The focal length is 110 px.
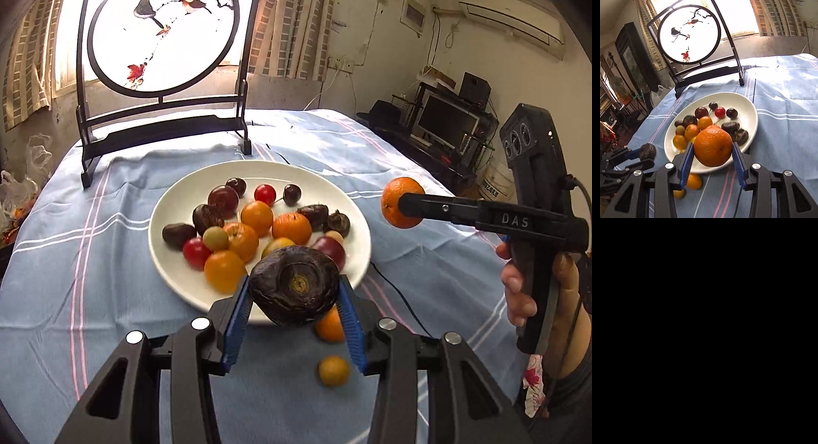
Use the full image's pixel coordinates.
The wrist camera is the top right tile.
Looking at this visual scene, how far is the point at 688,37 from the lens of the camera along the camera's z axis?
41.4cm

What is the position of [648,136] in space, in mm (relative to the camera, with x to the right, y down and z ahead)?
(-258, 109, 406)

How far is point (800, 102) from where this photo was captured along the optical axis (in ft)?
0.764

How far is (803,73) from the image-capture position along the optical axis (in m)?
0.313

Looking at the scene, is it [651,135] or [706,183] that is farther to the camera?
[651,135]

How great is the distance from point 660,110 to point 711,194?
0.469m

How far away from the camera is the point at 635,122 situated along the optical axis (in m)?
2.444

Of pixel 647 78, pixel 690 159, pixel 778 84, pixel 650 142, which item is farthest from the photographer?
pixel 647 78

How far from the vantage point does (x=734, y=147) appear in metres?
0.104

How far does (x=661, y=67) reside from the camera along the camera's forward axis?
1157 mm

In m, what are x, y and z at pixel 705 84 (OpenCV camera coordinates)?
(-0.016, -0.120, 0.540)

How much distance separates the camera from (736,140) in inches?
8.21

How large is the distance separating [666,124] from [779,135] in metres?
0.371

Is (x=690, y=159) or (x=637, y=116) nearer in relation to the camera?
(x=690, y=159)

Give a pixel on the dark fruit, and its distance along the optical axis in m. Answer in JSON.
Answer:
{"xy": [648, 151], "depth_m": 0.155}

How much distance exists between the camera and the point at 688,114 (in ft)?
1.209

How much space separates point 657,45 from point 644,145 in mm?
508

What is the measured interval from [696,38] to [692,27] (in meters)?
0.056
